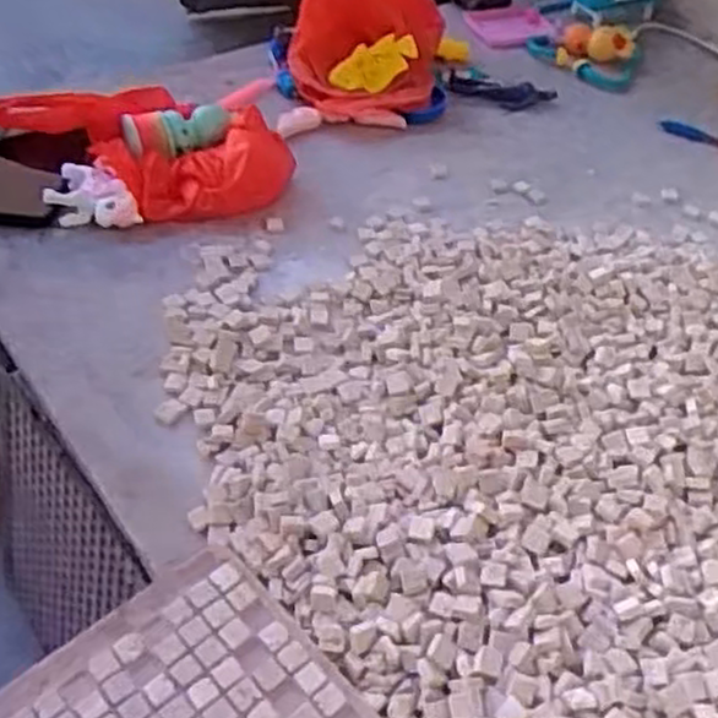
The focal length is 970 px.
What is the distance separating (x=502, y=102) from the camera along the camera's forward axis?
109.2 cm

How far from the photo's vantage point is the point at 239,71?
1.054 m

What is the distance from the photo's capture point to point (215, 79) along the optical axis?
1.061m

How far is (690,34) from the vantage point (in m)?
1.268

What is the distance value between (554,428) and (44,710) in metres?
0.387

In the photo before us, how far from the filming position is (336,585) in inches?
23.97

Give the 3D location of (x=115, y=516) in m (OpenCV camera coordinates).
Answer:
(-0.162, 0.105, 0.654)

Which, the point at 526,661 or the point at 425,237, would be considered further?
the point at 425,237

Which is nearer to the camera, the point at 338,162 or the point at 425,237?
the point at 425,237

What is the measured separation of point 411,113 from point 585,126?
0.687ft

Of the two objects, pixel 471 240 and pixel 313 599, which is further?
pixel 471 240

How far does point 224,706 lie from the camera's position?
55.9cm

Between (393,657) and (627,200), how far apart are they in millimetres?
609

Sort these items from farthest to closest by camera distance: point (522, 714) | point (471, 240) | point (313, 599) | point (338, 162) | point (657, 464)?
point (338, 162), point (471, 240), point (657, 464), point (313, 599), point (522, 714)

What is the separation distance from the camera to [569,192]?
100.0cm

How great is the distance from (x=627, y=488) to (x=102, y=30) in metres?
1.719

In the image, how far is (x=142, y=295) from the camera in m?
0.787

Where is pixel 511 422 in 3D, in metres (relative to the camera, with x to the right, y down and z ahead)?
(0.113, 0.047, 0.716)

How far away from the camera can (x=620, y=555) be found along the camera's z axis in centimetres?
62.9

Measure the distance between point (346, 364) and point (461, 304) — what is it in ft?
0.374

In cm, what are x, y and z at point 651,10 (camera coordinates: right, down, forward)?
(39.0, -46.5, 126.4)

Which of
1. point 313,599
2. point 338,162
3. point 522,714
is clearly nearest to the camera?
point 522,714

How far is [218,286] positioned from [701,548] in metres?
0.426
